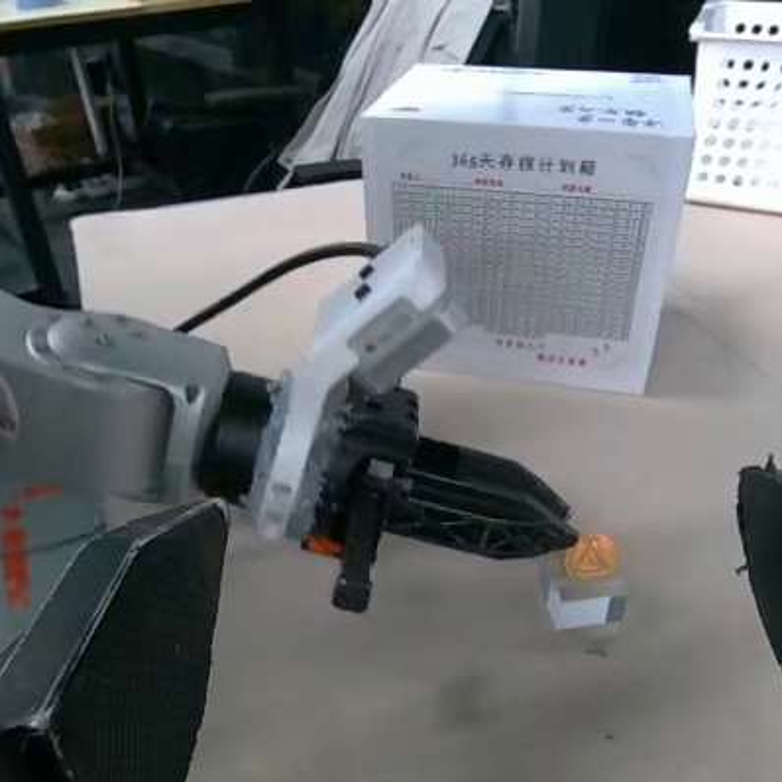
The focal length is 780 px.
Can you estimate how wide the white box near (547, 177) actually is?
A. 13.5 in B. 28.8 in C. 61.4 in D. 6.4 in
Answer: D. 6.4 in
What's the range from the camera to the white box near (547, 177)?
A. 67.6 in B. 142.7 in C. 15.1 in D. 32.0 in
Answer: C. 15.1 in
